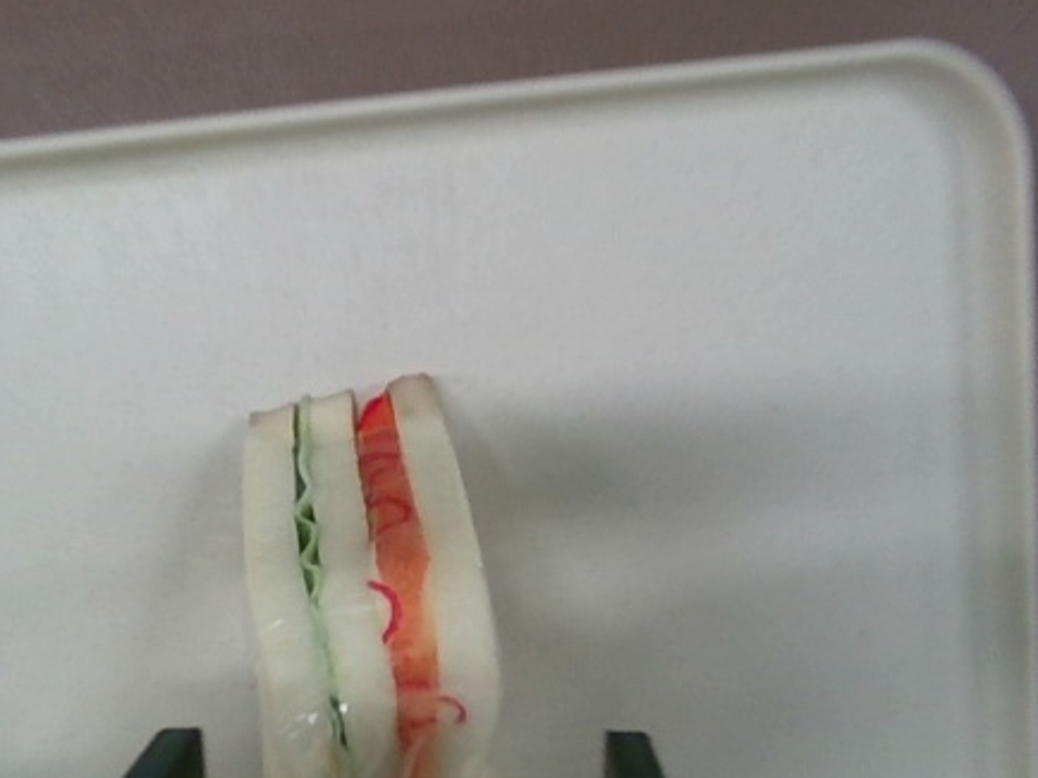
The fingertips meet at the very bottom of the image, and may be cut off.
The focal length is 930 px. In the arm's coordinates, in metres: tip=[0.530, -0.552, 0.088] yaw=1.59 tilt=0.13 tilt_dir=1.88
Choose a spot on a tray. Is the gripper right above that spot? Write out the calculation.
Tray: pixel (713, 300)
Going straight down, the gripper lands at: (406, 747)
Gap right in the picture ≈ 0.085 m
Gap up in the picture ≈ 0.083 m
Picture right, in the arm's axes = (cos(yaw), sin(yaw)) = (cos(1.59), sin(1.59)) = (-0.019, 1.000)
Picture up, in the arm's axes = (-sin(yaw), cos(yaw)) = (-1.000, -0.019)
Move = gap right · picture right + gap up · picture up = 0.085 · (-0.019, 1.000) + 0.083 · (-1.000, -0.019) = (-0.085, 0.083) m
New position = tip + move = (0.530, -0.552) + (-0.085, 0.083) = (0.445, -0.469) m
Distance to move = √((-0.085)² + 0.083²) = 0.119 m
Lined up (within 0.02 m)? 0.119 ≥ 0.02, so no
